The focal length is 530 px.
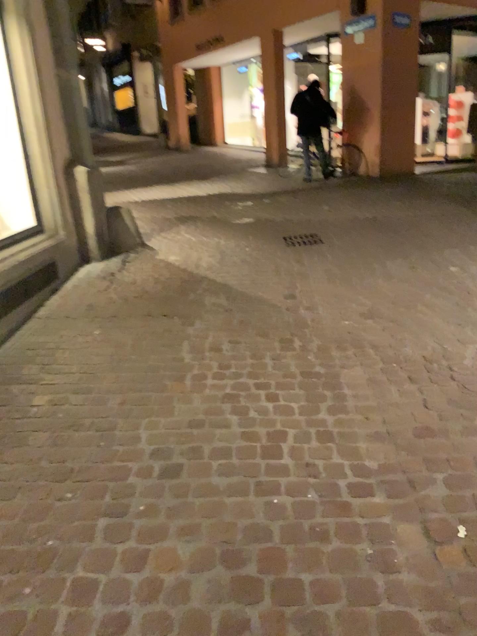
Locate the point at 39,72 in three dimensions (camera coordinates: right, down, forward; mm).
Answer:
(-1559, -1884, 4160)

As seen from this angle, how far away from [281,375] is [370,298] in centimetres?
122

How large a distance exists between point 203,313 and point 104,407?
1.23m

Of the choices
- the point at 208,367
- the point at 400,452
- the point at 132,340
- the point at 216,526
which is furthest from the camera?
the point at 132,340

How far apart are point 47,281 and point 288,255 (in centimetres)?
203

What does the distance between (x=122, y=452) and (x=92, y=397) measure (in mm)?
497

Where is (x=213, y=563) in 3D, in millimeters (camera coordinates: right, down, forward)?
(-73, 772, 1611)

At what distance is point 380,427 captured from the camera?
2.22m

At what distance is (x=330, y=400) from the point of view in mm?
2447

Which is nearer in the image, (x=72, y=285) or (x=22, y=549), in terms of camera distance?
(x=22, y=549)

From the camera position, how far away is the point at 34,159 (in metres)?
4.22

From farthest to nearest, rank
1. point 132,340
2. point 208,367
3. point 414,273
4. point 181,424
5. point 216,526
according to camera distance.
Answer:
point 414,273, point 132,340, point 208,367, point 181,424, point 216,526

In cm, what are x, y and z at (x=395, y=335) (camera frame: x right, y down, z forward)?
(91, 14, 303)

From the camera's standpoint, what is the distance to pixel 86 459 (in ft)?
6.90

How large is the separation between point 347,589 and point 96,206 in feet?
13.6

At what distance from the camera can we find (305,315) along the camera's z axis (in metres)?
3.39

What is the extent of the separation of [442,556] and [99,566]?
1.04 m

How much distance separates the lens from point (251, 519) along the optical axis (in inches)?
69.9

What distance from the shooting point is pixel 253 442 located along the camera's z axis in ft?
7.12

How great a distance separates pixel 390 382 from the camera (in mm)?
2555

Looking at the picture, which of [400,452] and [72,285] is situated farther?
[72,285]

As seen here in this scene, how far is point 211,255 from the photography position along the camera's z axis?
4.80 meters
